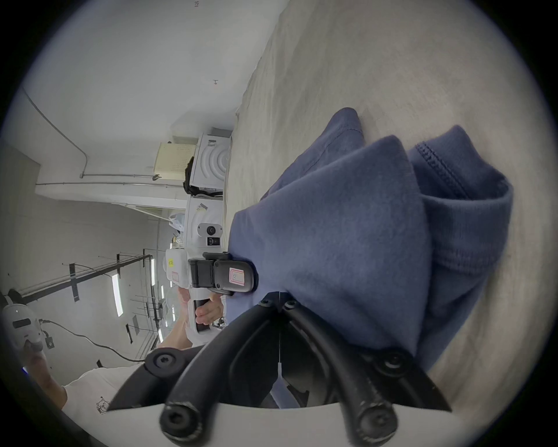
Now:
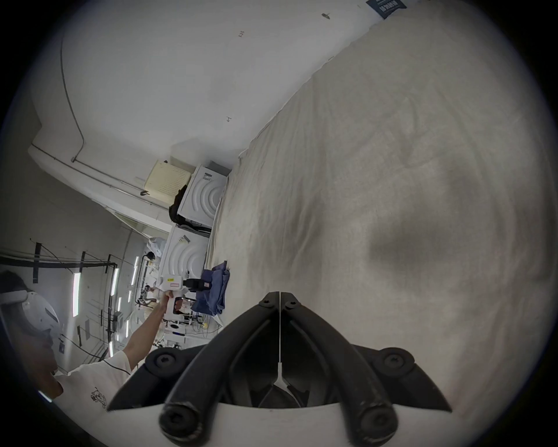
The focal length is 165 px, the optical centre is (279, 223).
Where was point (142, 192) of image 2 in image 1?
[154, 177]
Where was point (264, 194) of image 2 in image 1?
[250, 126]
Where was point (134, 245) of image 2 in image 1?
[165, 232]
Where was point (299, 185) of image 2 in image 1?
[269, 94]
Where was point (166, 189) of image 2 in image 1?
[177, 166]
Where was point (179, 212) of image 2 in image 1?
[191, 183]
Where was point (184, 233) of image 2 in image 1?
[200, 202]
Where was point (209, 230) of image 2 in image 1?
[222, 193]
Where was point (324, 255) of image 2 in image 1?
[288, 134]
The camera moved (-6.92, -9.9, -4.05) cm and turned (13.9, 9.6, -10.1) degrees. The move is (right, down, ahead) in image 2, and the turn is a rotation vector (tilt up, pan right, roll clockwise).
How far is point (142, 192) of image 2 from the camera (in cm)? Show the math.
Same point in image 1: (154, 177)
Lens distortion: too large to triangulate
Depth: about 138.2 cm
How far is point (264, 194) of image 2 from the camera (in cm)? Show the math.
Same point in image 1: (250, 126)
Lens distortion: too large to triangulate
Depth: about 49.0 cm
